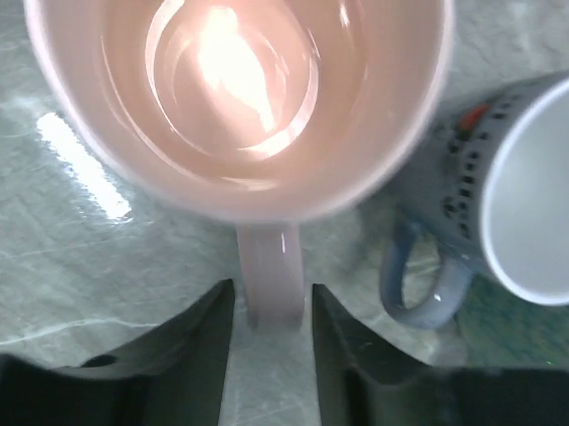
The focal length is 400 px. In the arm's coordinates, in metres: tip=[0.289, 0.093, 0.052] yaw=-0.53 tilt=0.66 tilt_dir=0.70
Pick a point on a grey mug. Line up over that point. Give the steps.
Grey mug: at (492, 201)
Where the gripper would land: (254, 257)
Error right in the picture ≈ 0.051 m
Error up in the picture ≈ 0.040 m
Picture right, in the arm's axes = (cos(yaw), sin(yaw)) = (cos(-0.53), sin(-0.53)) = (0.863, -0.506)
Picture up, in the arm's axes = (-sin(yaw), cos(yaw)) = (0.506, 0.863)
Move = error right × picture right + error up × picture up = 0.051 × (0.863, -0.506) + 0.040 × (0.506, 0.863) = (0.064, 0.009) m
Goal = tip + move = (0.289, 0.093) + (0.064, 0.009) = (0.353, 0.102) m
Distance to move = √(0.064² + 0.009²) = 0.065 m
Lined up before the move (within 0.02 m)? 0.065 ≥ 0.02, so no
